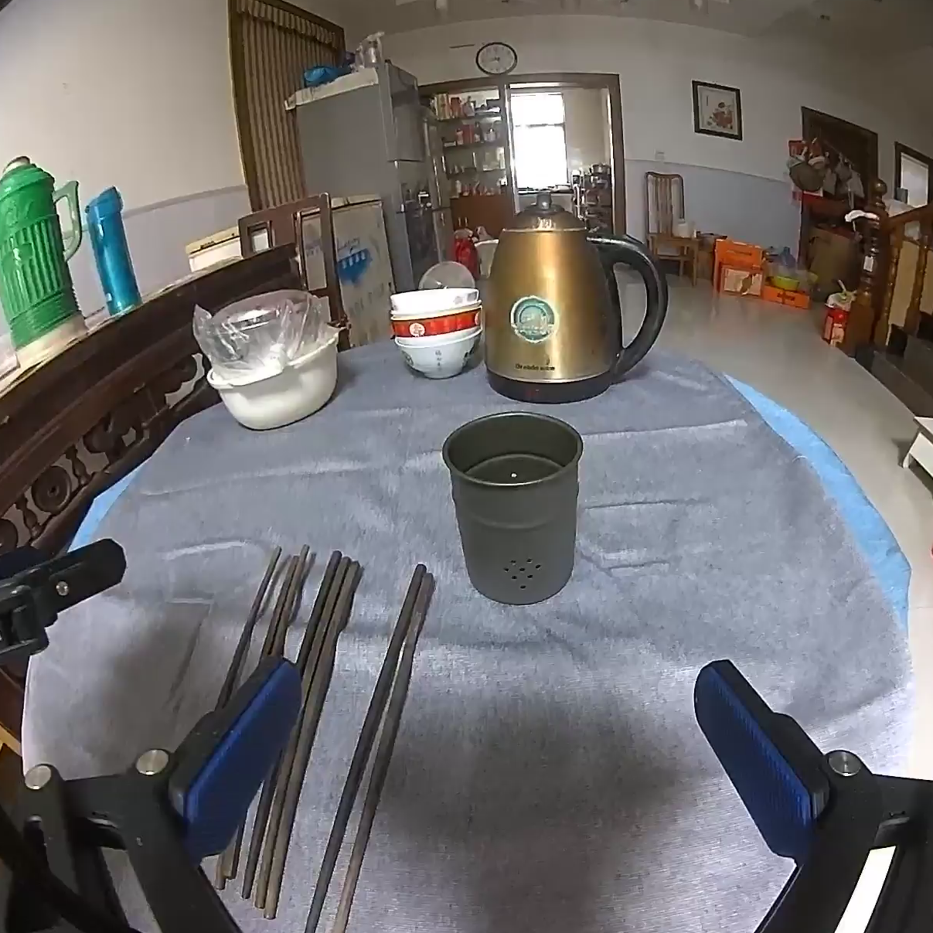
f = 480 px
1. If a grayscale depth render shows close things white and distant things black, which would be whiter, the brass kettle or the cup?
the cup
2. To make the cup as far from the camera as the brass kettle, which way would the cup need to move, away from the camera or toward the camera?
away from the camera
